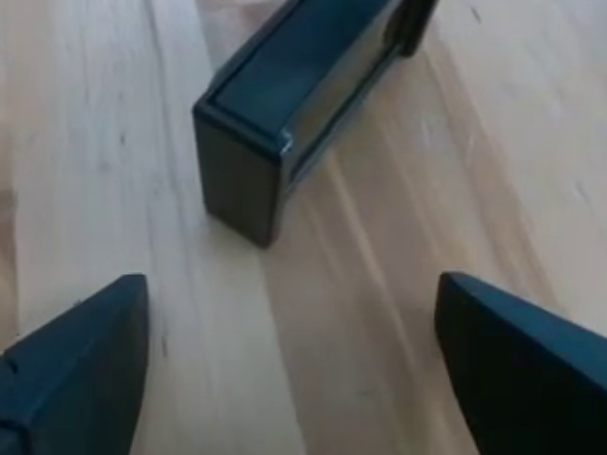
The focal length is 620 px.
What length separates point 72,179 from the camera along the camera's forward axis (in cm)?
11.0

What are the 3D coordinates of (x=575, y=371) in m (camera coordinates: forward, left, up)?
(0.074, -0.030, -0.016)

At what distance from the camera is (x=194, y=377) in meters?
0.101

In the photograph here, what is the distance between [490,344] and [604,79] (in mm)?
78

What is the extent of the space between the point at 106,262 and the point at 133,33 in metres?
0.050

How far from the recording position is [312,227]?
114mm

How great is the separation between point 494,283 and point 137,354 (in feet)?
0.210

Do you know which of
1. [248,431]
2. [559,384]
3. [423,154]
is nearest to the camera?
[559,384]

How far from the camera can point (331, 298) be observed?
110 millimetres

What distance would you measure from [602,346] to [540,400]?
0.010m

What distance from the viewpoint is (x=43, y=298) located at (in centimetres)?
10.1

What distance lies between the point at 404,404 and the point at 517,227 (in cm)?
4.1

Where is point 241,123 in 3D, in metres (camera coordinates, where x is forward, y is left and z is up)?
(0.085, 0.009, 0.014)

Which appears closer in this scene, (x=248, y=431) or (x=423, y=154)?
(x=248, y=431)

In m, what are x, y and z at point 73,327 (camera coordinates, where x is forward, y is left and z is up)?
(0.081, 0.031, -0.013)

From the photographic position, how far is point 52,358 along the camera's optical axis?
0.236ft

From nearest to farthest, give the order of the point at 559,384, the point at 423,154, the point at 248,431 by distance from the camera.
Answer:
the point at 559,384 < the point at 248,431 < the point at 423,154

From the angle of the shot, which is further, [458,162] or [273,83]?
[458,162]

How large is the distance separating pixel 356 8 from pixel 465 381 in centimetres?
5.9

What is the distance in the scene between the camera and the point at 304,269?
0.363 feet

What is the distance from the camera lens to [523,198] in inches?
4.87

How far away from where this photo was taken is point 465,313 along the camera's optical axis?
98 millimetres

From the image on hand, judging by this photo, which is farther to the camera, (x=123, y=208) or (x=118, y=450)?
(x=123, y=208)
